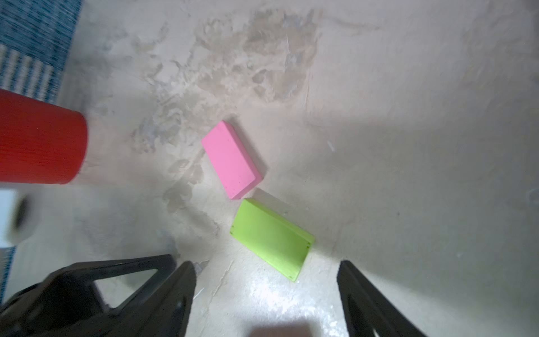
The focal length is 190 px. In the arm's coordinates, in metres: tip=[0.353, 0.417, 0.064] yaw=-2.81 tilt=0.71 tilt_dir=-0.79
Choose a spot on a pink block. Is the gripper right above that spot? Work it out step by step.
Pink block: at (232, 159)
Spot straight below the gripper: (287, 254)
Error right in the picture ≈ -0.048 m
Error up in the picture ≈ 0.066 m
Picture right, in the arm's axes = (cos(yaw), sin(yaw)) = (cos(-2.81), sin(-2.81)) = (-0.946, -0.326)
Picture up, in the arm's axes = (-sin(yaw), cos(yaw)) = (0.326, -0.946)
Move = error right · picture right + error up · picture up = -0.048 · (-0.946, -0.326) + 0.066 · (0.326, -0.946) = (0.067, -0.047) m
New position = tip + move = (0.353, 0.417) + (0.067, -0.047) = (0.420, 0.370) m
Distance to move = √(0.067² + (-0.047)²) = 0.082 m
Lined up (within 0.02 m)? 0.082 ≥ 0.02, so no
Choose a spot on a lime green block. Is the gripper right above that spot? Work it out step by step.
Lime green block: at (273, 237)
Spot straight below the gripper: (287, 254)
Error right in the picture ≈ -0.012 m
Error up in the picture ≈ 0.009 m
Picture right, in the arm's axes = (cos(yaw), sin(yaw)) = (cos(-2.81), sin(-2.81)) = (-0.946, -0.326)
Picture up, in the arm's axes = (-sin(yaw), cos(yaw)) = (0.326, -0.946)
Move = error right · picture right + error up · picture up = -0.012 · (-0.946, -0.326) + 0.009 · (0.326, -0.946) = (0.014, -0.005) m
New position = tip + move = (0.353, 0.417) + (0.014, -0.005) = (0.367, 0.412) m
Distance to move = √(0.014² + (-0.005)²) = 0.015 m
Lined up (within 0.02 m)? 0.015 < 0.02, so yes
